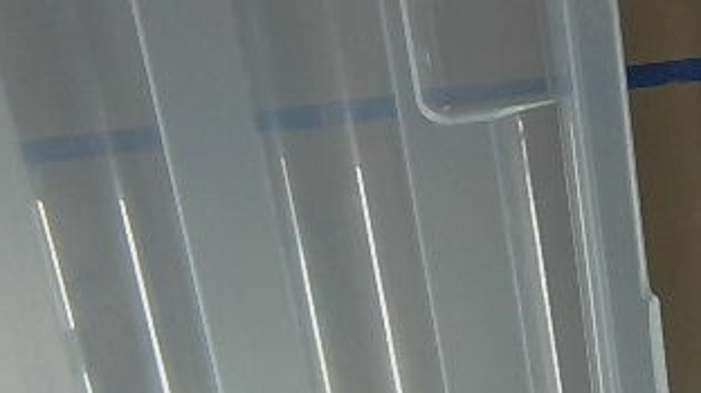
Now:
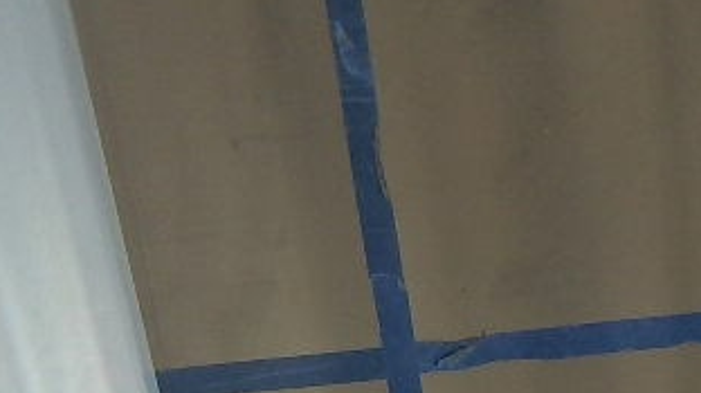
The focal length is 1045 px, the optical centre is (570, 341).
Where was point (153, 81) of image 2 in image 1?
out of view
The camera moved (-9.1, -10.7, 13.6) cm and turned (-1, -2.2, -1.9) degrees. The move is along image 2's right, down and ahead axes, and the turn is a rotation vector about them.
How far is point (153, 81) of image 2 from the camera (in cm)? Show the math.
Same point in image 1: out of view, so can't triangulate
Estimated depth ≈ 28.7 cm
